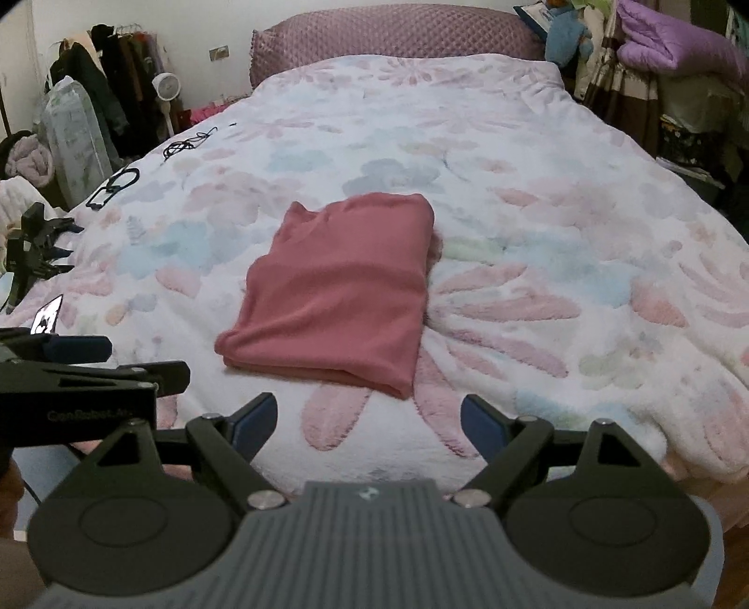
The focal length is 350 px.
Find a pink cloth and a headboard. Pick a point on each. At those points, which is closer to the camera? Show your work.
Pink cloth: at (337, 291), depth ≈ 34.3 cm
Headboard: at (393, 33), depth ≈ 159.4 cm
Comparison: 34.3 < 159.4
Closer: pink cloth
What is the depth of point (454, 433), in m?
0.244
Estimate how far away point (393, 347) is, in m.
0.301
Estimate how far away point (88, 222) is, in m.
0.693
